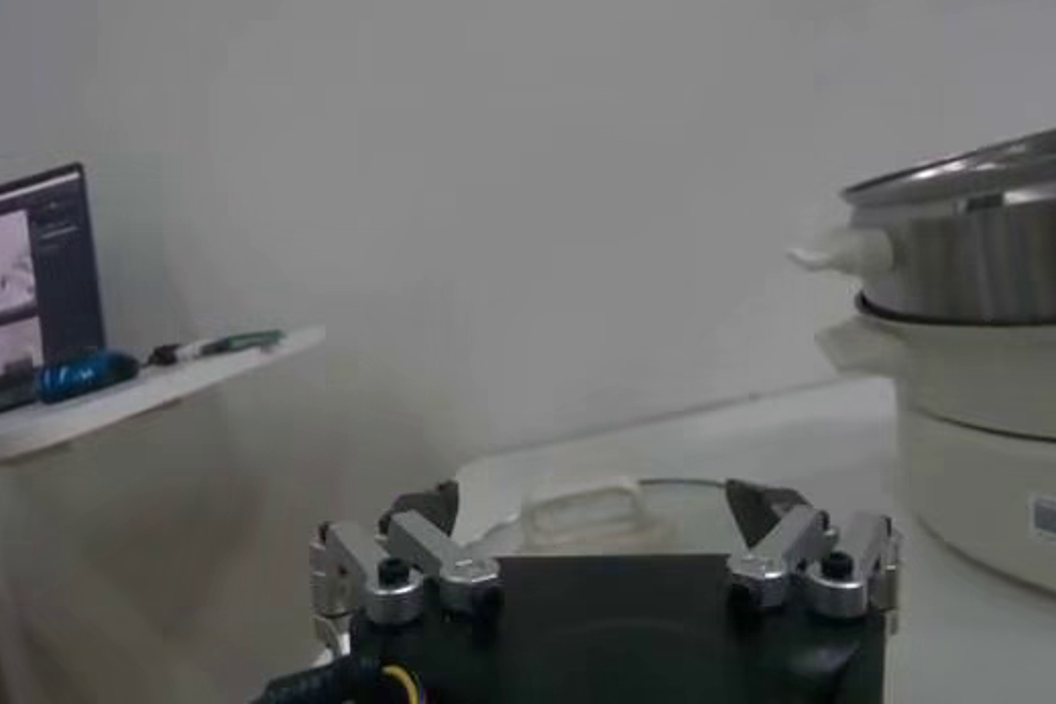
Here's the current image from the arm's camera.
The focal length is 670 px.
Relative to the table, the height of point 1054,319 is 0.153 meters.
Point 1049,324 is 0.151 meters above the table.
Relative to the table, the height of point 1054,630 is 0.000 meters.
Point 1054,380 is 0.122 meters above the table.
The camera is 0.242 meters above the table.
